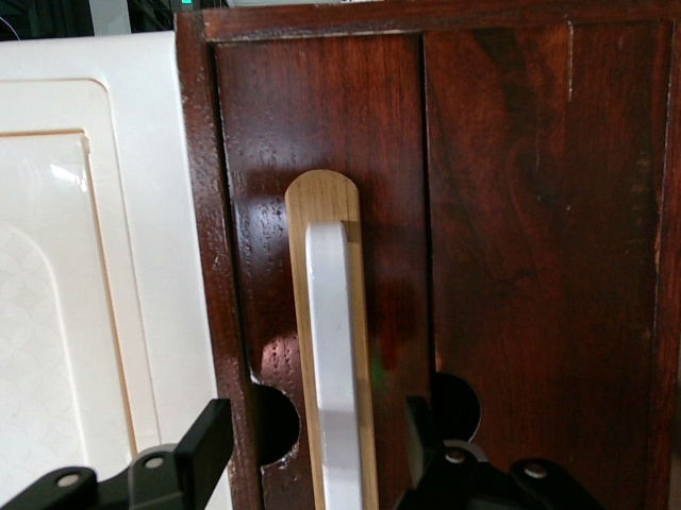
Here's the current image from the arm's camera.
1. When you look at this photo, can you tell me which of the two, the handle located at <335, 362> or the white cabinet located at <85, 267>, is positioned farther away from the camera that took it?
the white cabinet
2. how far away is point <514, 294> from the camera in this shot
7 inches
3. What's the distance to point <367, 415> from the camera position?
7 inches
